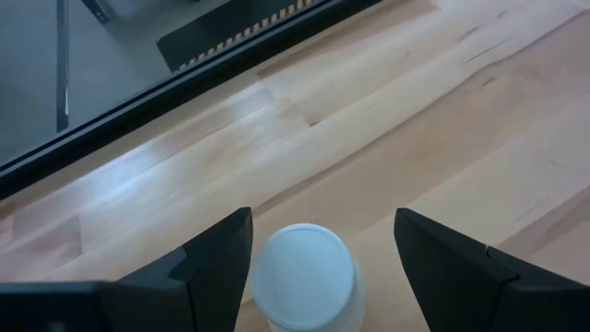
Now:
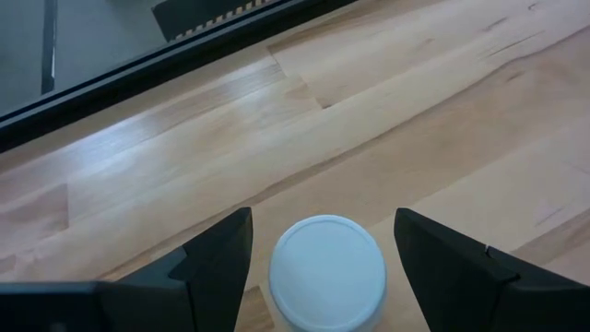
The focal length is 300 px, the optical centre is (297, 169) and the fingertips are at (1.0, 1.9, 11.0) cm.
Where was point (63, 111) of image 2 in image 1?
[77, 145]
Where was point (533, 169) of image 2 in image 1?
[513, 166]
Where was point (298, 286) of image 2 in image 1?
[276, 288]
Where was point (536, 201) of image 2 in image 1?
[518, 196]
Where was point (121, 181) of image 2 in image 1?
[130, 207]
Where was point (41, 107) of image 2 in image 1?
[56, 144]
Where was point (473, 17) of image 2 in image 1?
[446, 29]
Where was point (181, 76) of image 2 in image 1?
[181, 105]
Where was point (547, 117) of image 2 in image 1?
[523, 117]
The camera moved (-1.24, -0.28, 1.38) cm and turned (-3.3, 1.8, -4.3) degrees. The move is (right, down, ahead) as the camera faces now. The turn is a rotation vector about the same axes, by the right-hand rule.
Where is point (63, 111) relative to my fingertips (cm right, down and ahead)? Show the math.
Same point in image 1: (77, 145)
Lens distortion: small
Corrected for the turn = (77, 145) rotated by (3.3, -1.8, 4.3) degrees = (63, 109)
Parallax in y = 109 - 111 = -2 px, too small to triangulate
Estimated depth: about 23.4 cm
Right of the camera: about -18.6 cm
Down from the camera: about -4.6 cm
Offset = (right, down, depth) - fingertips = (-18.6, -4.6, 23.4) - (1.0, 1.9, 11.0) = (-19.6, -6.5, 12.4) cm
Would the fingertips close on that exact spot? no
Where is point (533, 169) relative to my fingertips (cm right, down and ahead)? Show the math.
Same point in image 1: (513, 166)
Lens distortion: small
Corrected for the turn = (513, 166) rotated by (3.3, -1.8, 4.3) degrees = (499, 164)
Parallax in x = 499 - 533 = -34 px
Pixels from centre = 499 - 297 = 202 px
Depth = (focal length * move right - pixels from centre * move ahead) / parallax = (300 * (-1.24) - 202 * 1.38) / (-34) = (-372 - 278.76) / (-34) = -650.76 / (-34) = 19.1 cm
Right of the camera: about 15.2 cm
Down from the camera: about 0.0 cm
Offset = (right, down, depth) - fingertips = (15.2, 0.0, 19.1) - (1.0, 1.9, 11.0) = (14.2, -1.9, 8.1) cm
Would the fingertips close on that exact spot? no
